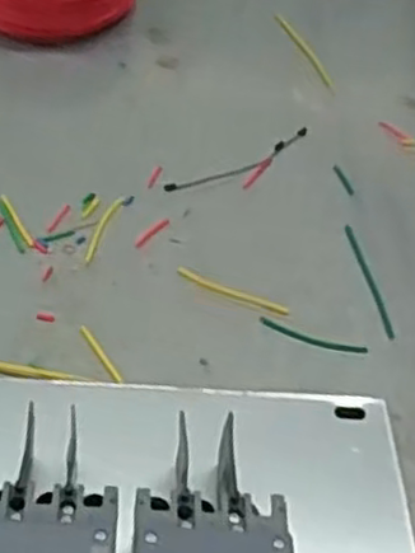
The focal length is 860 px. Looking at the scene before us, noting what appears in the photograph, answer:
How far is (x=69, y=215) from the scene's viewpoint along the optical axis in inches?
26.31

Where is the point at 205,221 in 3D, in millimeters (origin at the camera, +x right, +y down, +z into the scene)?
(-2, -43, 683)

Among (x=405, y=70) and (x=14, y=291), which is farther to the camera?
(x=405, y=70)

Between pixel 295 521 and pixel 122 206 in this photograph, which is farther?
pixel 122 206

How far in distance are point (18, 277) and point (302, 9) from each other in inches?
18.80

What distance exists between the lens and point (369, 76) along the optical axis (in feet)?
2.75

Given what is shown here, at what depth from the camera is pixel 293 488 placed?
1.671 feet

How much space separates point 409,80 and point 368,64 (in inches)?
1.72

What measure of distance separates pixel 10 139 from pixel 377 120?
327mm

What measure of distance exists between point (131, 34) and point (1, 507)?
0.58m

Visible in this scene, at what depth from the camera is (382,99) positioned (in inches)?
31.96

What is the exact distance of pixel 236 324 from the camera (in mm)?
612

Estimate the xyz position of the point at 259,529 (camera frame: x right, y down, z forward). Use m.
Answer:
(0.025, 0.123, 0.427)

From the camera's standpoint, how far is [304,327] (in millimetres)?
614

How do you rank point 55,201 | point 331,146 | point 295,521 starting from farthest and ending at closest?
1. point 331,146
2. point 55,201
3. point 295,521

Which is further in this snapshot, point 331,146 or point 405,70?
point 405,70

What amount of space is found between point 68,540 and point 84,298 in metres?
0.24

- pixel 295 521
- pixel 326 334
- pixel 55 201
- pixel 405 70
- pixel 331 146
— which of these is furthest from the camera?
pixel 405 70

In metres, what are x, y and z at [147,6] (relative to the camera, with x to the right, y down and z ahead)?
(-0.064, -0.286, 0.907)

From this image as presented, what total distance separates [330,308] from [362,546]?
7.29 inches

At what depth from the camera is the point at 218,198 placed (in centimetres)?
70.5

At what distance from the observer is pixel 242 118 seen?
78.1cm

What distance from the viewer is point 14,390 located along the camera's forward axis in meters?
0.53
